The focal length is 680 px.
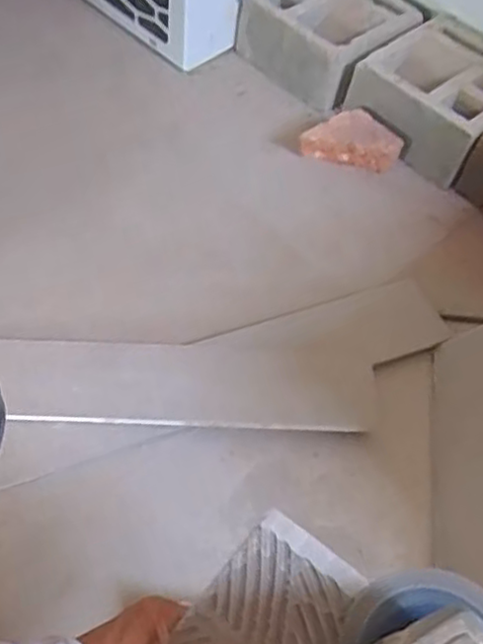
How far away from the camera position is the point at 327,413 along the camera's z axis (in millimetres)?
761

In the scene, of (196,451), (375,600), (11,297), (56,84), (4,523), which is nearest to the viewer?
(375,600)

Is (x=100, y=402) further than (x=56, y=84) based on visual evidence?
No

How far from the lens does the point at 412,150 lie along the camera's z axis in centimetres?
99.4

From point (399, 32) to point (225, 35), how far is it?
0.271 metres

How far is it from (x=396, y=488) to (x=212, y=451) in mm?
191

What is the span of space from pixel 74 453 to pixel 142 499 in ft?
0.276

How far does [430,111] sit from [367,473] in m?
0.507

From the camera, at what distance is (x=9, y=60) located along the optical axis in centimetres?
101.8

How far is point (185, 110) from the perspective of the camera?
1037 millimetres

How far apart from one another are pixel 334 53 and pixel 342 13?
8.0 cm

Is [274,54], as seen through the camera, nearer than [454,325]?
No

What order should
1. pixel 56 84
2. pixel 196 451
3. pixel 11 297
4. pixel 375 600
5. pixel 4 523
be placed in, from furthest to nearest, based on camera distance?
pixel 56 84 → pixel 11 297 → pixel 196 451 → pixel 4 523 → pixel 375 600

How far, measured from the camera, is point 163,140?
1002 millimetres

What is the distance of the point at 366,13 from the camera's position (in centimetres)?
105.2

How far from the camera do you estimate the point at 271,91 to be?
107.4cm

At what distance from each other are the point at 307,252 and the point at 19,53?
545 mm

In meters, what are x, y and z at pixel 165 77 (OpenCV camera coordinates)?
(-0.118, -0.375, 1.050)

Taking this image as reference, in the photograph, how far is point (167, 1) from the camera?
3.428 feet

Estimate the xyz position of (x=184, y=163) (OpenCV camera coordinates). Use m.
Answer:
(-0.083, -0.227, 0.982)

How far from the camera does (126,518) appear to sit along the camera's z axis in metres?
0.682

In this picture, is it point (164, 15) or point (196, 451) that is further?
point (164, 15)

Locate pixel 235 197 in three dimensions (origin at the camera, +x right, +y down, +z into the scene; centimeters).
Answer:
(-0.9, -17.2, 94.8)
